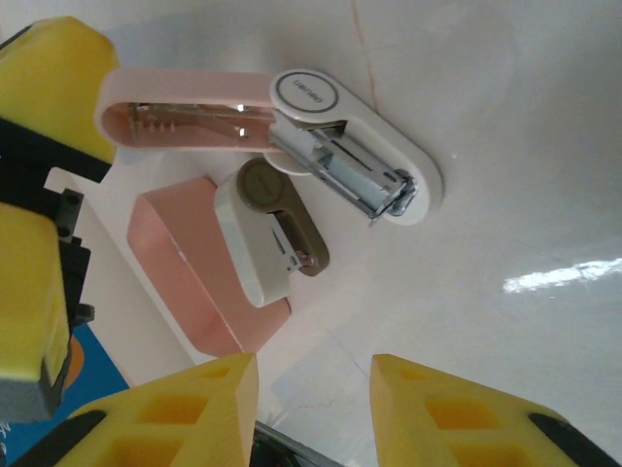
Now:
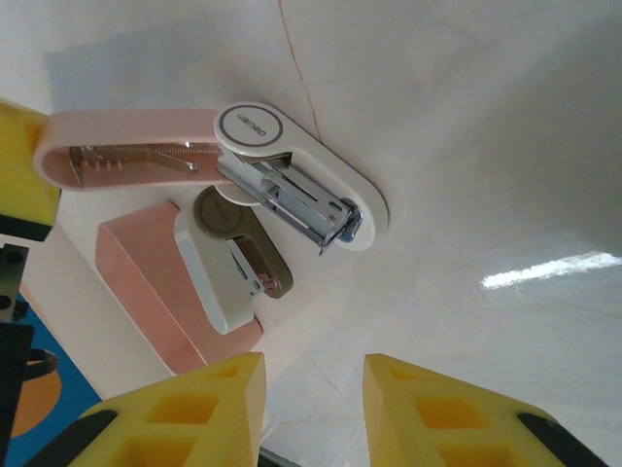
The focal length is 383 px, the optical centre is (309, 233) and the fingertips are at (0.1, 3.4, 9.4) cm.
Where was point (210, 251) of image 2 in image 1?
[250, 223]
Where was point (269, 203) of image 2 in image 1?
[319, 173]
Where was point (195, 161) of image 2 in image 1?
[246, 128]
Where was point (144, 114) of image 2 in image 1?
[200, 75]
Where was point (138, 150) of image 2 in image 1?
[192, 112]
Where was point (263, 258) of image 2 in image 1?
[302, 234]
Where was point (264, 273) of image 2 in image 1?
[301, 250]
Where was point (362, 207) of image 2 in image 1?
[417, 179]
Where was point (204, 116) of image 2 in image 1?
[259, 81]
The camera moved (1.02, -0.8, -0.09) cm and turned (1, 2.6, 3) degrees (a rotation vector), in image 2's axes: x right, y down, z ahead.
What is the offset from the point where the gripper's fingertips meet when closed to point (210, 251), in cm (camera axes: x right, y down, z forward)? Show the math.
In image 1: (250, 223)
Lens distortion: small
With the camera's turn undone = (250, 223) rotated by (-1, -2.6, -3) degrees = (232, 233)
Disparity in x = 232 - 210 = 22 px
Pixels from centre = 232 - 309 = -77 px
Depth = (focal length * move right - pixels from centre * move ahead) / disparity = (383 * 1.02 - (-77) * (-0.09)) / 22 = (390.66 - 6.93) / 22 = 383.73 / 22 = 17.4 cm
Right of the camera = (x - centre x) * depth / focal length = (210 - 309) * 17.4 / 383 = -4.5 cm
Down from the camera = (y - centre y) * depth / focal length = (251 - 233) * 17.4 / 383 = 0.8 cm
From the fingertips = (right, down, depth) - fingertips = (-4.5, 0.8, 17.4) - (0.1, 3.4, 9.4) = (-4.6, -2.6, 8.0) cm
Between the fingers? no
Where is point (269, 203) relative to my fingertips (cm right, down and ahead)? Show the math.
In image 1: (319, 173)
Lens distortion: small
With the camera's turn undone = (319, 173) rotated by (-1, -2.6, -3) degrees = (299, 180)
Disparity in x = 299 - 269 = 30 px
Pixels from centre = 299 - 309 = -10 px
Depth = (focal length * move right - pixels from centre * move ahead) / disparity = (383 * 1.02 - (-10) * (-0.09)) / 30 = (390.66 - 0.9) / 30 = 389.76 / 30 = 13.0 cm
Right of the camera = (x - centre x) * depth / focal length = (269 - 309) * 13.0 / 383 = -1.4 cm
Down from the camera = (y - centre y) * depth / focal length = (203 - 233) * 13.0 / 383 = -1.0 cm
From the fingertips = (right, down, depth) - fingertips = (-1.4, -1.0, 13.0) - (0.1, 3.4, 9.4) = (-1.5, -4.4, 3.6) cm
Between the fingers? no
